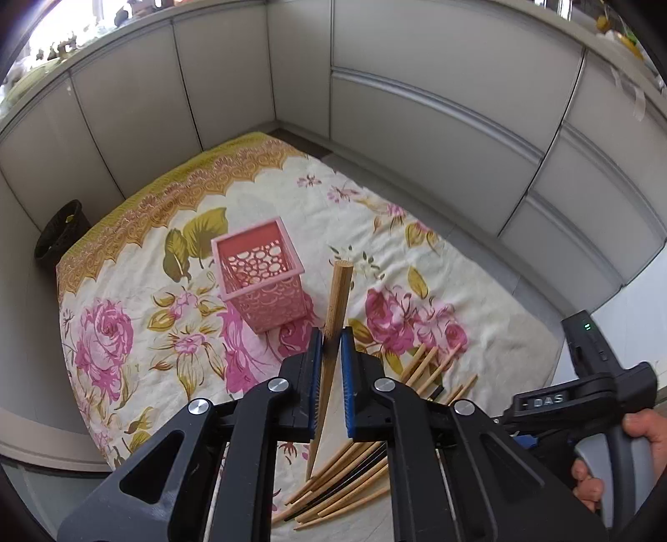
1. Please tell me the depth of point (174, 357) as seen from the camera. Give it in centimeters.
Roughly 26.9cm.
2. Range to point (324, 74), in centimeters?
Roughly 73.2cm.
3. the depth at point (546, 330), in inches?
Roughly 11.2in.
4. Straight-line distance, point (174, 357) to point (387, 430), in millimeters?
Roughly 304mm.
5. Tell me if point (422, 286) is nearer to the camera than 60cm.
Yep.
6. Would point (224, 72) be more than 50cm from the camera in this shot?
Yep.
